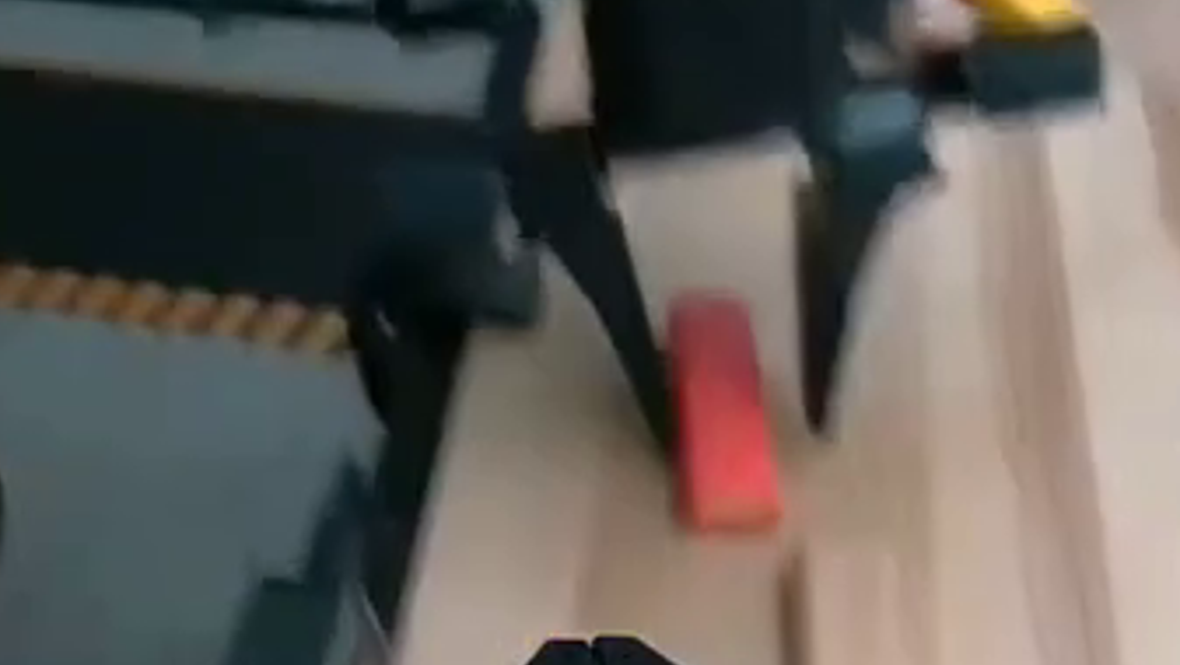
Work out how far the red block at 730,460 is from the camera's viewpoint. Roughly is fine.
12 inches
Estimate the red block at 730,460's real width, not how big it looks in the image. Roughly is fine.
1 inch
